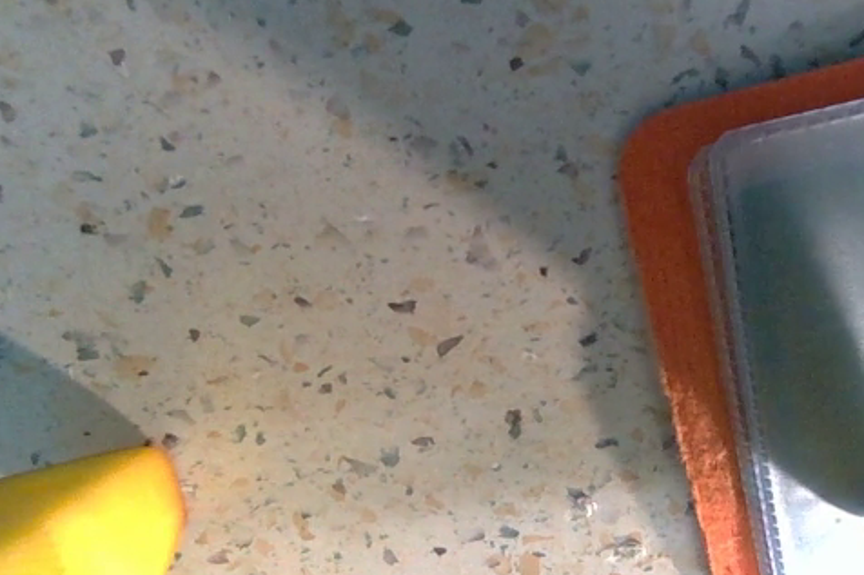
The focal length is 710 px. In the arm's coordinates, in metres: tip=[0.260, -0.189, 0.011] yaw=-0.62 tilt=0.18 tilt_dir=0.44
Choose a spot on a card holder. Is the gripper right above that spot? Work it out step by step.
Card holder: pixel (667, 343)
Going straight down, the gripper lands at: (519, 478)
Offset right in the picture ≈ 0.018 m
Offset up in the picture ≈ 0.021 m
Picture right, in the arm's axes = (cos(yaw), sin(yaw)) = (cos(-0.62), sin(-0.62)) = (0.814, -0.581)
Picture up, in the arm's axes = (-sin(yaw), cos(yaw)) = (0.581, 0.814)
Move = offset right · picture right + offset up · picture up = 0.018 · (0.814, -0.581) + 0.021 · (0.581, 0.814) = (0.027, 0.007) m
Goal = tip + move = (0.260, -0.189) + (0.027, 0.007) = (0.287, -0.182) m
Length of the move = √(0.027² + 0.007²) = 0.028 m
Lined up (within 0.02 m)? 0.028 ≥ 0.02, so no
